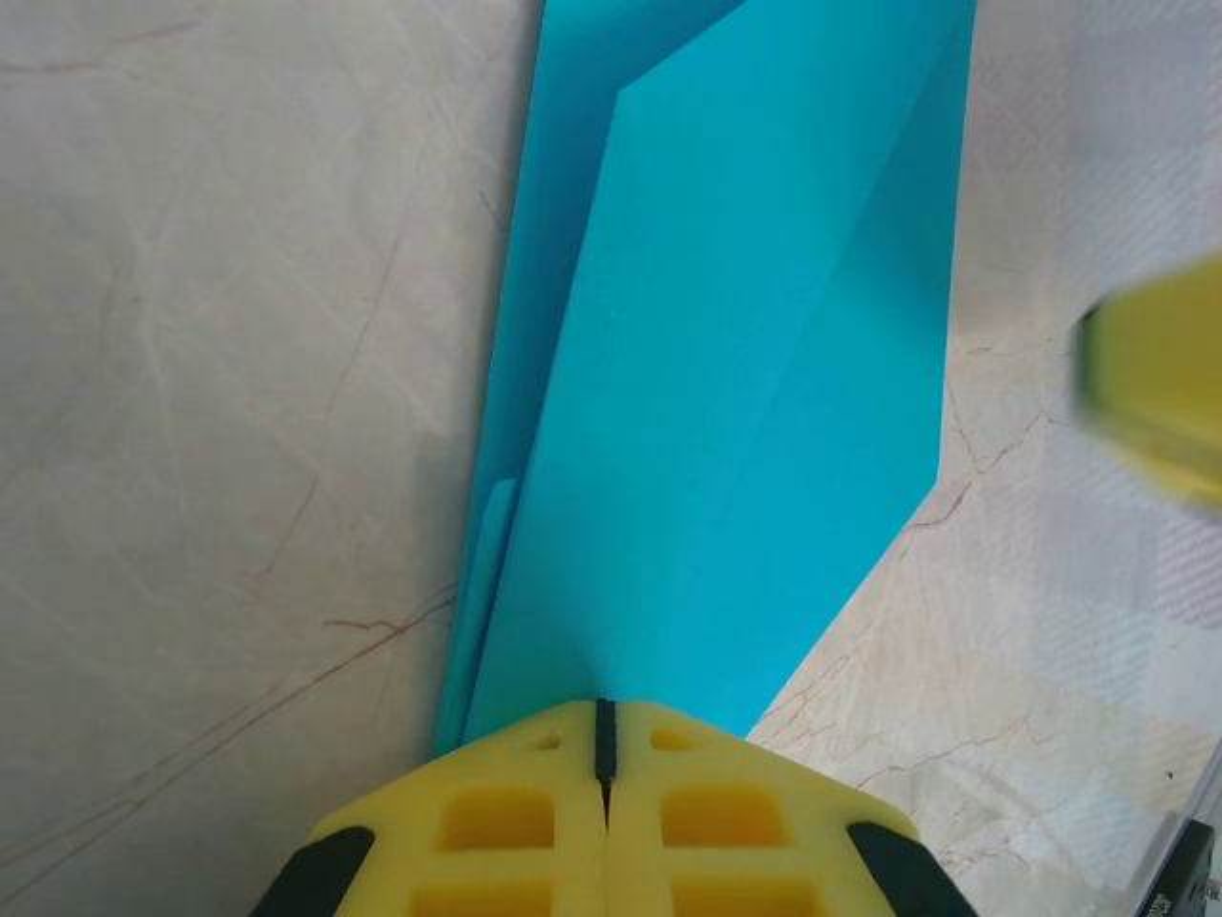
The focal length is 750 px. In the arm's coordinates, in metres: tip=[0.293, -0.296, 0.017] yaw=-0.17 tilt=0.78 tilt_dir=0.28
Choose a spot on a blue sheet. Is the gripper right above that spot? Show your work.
Blue sheet: pixel (736, 438)
Spot straight below the gripper: (588, 734)
Offset right in the picture: about 0.023 m
Offset up in the picture: about 0.036 m
Picture right, in the arm's axes = (cos(yaw), sin(yaw)) = (cos(-0.17), sin(-0.17)) = (0.986, -0.169)
Picture up, in the arm's axes = (-sin(yaw), cos(yaw)) = (0.169, 0.986)
Move = offset right * picture right + offset up * picture up = 0.023 * (0.986, -0.169) + 0.036 * (0.169, 0.986) = (0.029, 0.032) m
New position = tip + move = (0.293, -0.296) + (0.029, 0.032) = (0.322, -0.264) m
Length of the move = sqrt(0.029^2 + 0.032^2) = 0.043 m
Lined up (within 0.02 m)? 0.043 >= 0.02, so no
